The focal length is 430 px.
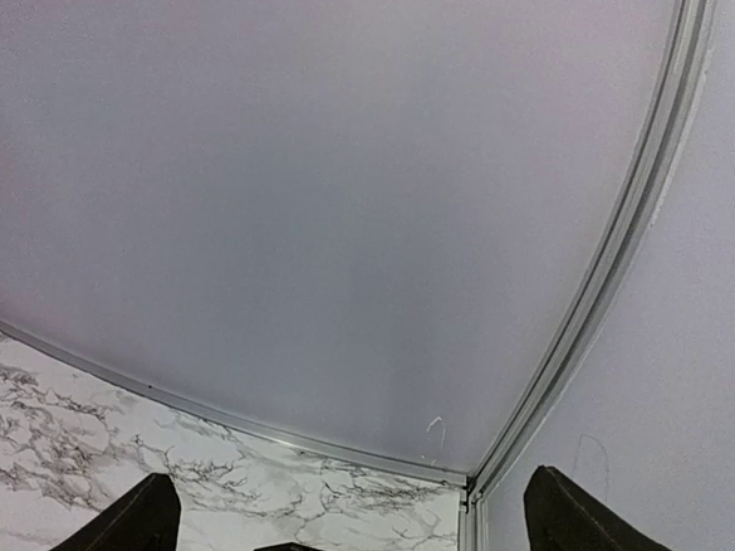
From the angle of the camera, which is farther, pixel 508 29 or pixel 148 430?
pixel 148 430

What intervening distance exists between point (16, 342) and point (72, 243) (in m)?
0.269

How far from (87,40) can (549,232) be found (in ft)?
1.907

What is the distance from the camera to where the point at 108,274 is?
0.534 metres

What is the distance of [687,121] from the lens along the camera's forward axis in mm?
325

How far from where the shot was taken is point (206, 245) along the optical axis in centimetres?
49.4

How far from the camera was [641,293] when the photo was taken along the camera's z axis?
370mm

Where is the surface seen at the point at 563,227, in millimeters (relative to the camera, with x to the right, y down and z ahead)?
(209, -52, 429)

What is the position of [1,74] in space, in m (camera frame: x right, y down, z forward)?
(-0.519, -0.291, 0.416)

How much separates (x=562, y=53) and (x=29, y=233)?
2.445 feet

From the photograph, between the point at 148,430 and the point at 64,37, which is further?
the point at 148,430

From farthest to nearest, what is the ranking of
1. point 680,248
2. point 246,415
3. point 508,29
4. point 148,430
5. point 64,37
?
point 246,415
point 148,430
point 64,37
point 508,29
point 680,248

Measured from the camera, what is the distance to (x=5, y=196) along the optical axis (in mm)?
503

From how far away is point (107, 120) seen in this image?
436 mm

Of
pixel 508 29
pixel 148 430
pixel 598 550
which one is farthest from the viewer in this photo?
pixel 148 430

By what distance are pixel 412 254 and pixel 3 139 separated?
615 mm

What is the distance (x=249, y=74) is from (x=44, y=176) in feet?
1.140

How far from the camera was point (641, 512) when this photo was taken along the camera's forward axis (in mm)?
266

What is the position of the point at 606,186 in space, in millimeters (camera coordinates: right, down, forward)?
(251, -93, 402)

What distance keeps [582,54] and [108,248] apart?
611 mm

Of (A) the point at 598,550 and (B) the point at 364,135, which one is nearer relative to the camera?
(A) the point at 598,550

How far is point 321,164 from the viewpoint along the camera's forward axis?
0.435 meters

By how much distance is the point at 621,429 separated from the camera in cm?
33.9
